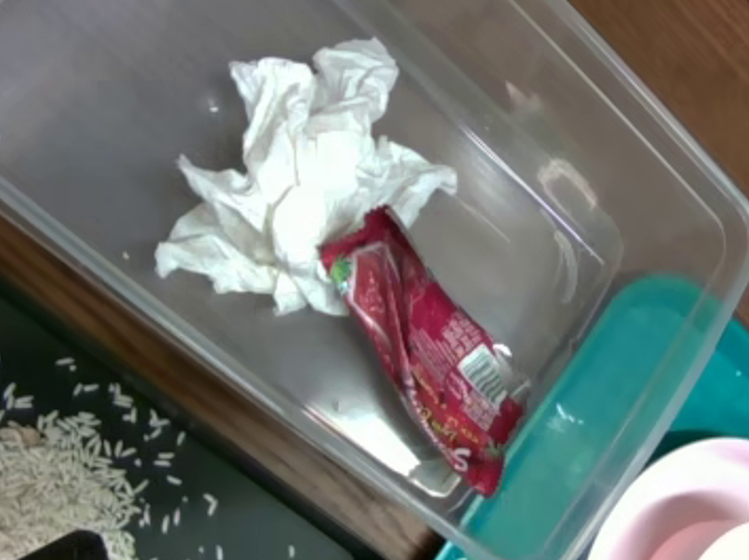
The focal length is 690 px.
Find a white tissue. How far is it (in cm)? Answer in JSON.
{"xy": [322, 174], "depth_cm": 27.6}
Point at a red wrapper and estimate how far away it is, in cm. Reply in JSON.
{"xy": [434, 347], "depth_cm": 31.0}
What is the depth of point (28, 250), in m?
0.284
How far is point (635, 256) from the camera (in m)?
0.374
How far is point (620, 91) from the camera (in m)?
0.279
